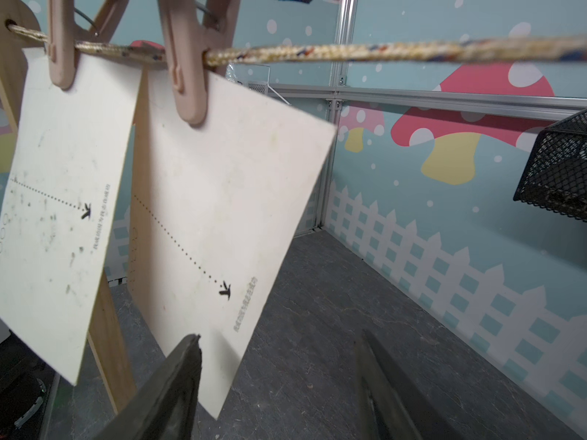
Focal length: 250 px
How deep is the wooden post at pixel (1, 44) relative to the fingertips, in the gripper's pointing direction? Looks like 10.7 cm.
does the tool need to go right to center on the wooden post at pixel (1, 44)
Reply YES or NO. NO
